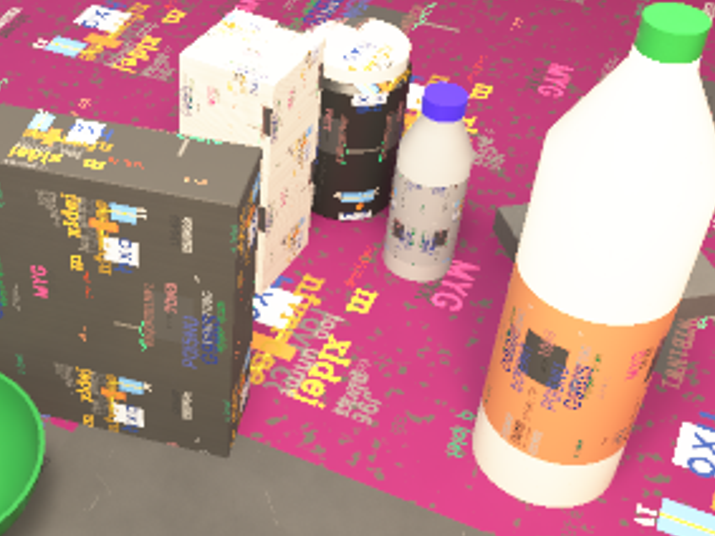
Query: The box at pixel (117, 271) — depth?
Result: about 66.3 cm
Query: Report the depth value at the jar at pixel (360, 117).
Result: about 87.5 cm
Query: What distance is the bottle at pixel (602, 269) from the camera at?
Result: about 63.0 cm
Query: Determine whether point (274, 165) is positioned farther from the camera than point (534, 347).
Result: yes
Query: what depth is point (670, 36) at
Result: about 57.4 cm
